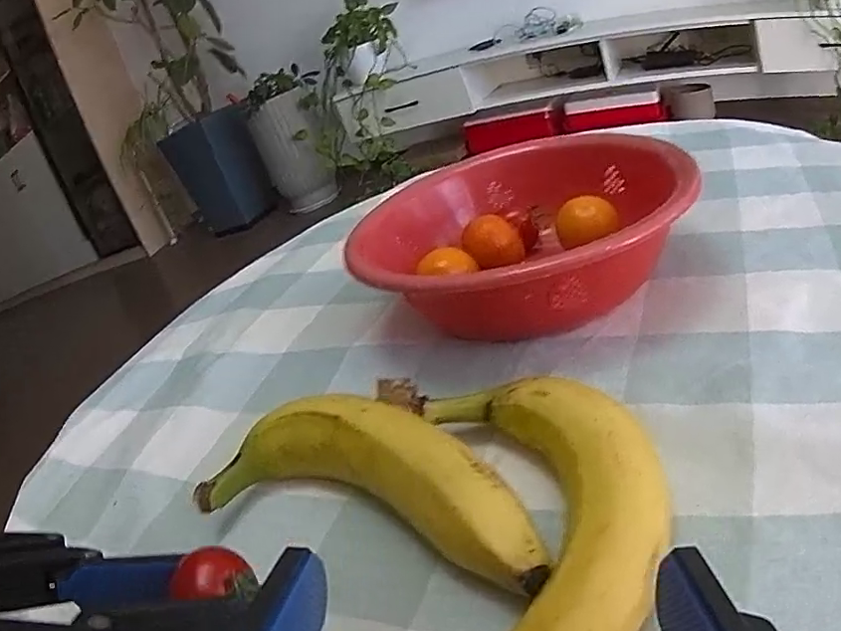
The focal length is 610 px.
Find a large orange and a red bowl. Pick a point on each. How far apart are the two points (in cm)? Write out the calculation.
Large orange: at (586, 219), depth ≈ 32.1 cm
Red bowl: at (647, 178), depth ≈ 32.8 cm
Offset in the image plane ≈ 4.8 cm
Depth offset = 32.8 - 32.1 = 0.7 cm
Distance = √(offset in the image plane² + depth offset²) = √(4.8² + 0.7²) = 4.9 cm
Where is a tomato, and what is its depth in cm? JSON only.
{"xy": [211, 573], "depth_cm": 17.1}
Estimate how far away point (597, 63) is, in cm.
192.3
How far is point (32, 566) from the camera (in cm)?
16.0
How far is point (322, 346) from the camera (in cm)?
35.5
